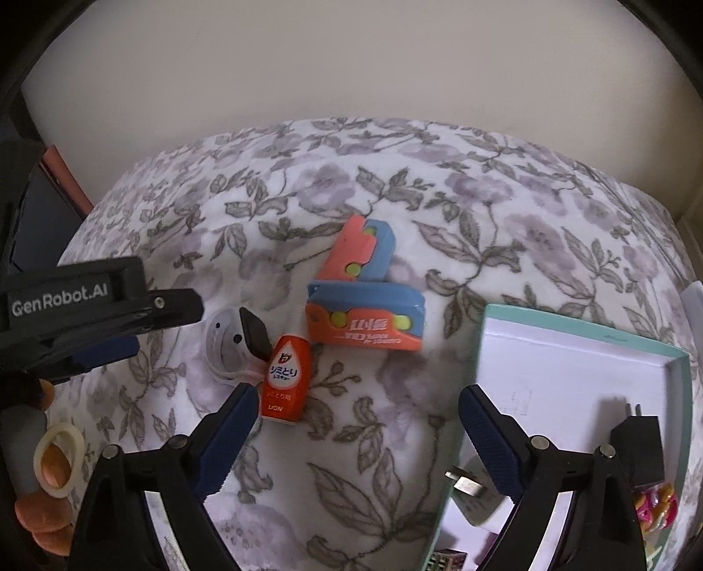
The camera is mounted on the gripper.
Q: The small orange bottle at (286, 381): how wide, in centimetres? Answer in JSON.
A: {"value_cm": 2.7}
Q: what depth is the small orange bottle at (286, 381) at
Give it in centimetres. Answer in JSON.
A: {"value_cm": 14.9}
